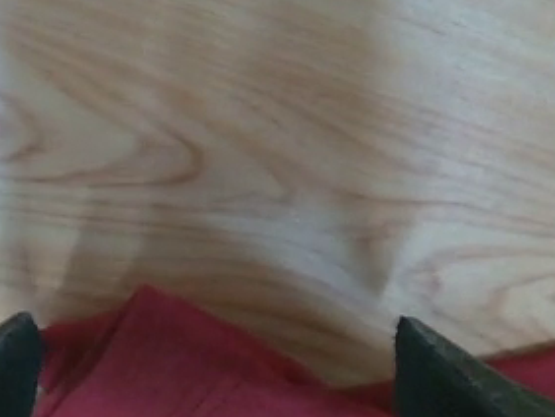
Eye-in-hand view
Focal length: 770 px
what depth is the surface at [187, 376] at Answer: Somewhere near 15.5 cm.
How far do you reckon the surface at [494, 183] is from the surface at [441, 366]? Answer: Straight line: 4.6 cm.
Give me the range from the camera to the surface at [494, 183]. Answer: I'd estimate 15.1 cm.
